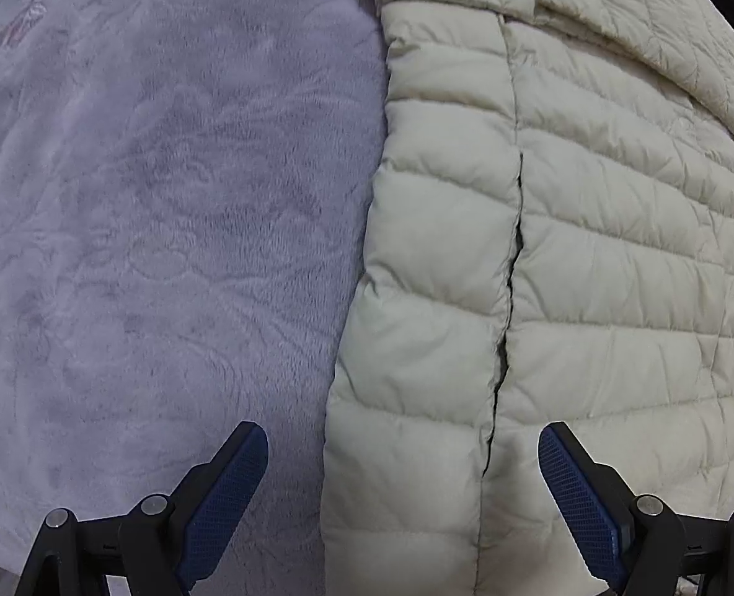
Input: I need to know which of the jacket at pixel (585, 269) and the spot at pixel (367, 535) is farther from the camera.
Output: jacket at pixel (585, 269)
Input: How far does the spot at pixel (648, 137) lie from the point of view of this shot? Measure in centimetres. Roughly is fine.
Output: 14
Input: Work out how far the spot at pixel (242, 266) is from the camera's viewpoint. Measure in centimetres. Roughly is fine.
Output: 13
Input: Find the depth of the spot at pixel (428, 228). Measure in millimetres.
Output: 116
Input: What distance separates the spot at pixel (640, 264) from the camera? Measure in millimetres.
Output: 135
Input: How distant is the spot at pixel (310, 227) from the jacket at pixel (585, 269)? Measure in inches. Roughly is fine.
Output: 4
